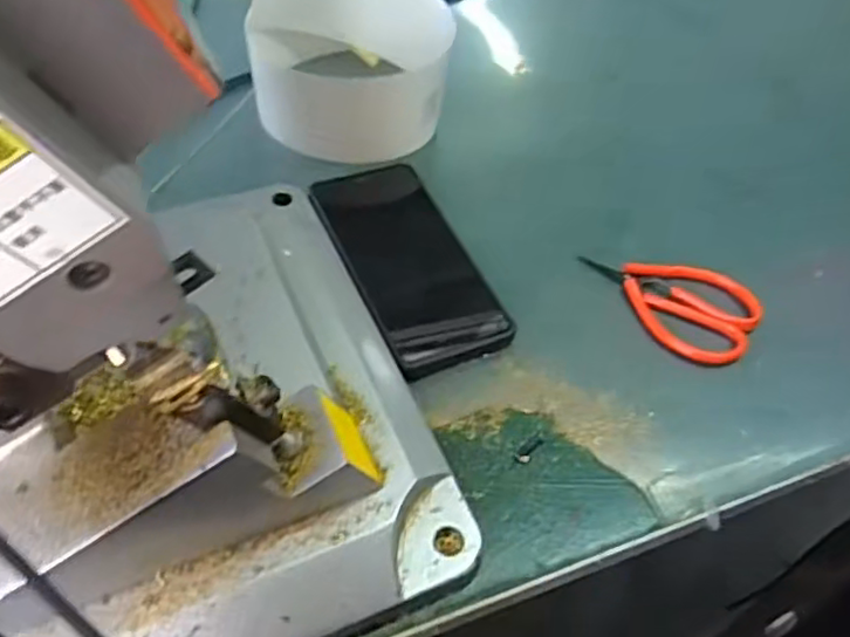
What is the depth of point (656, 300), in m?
0.460
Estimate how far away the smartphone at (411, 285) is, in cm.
47.6
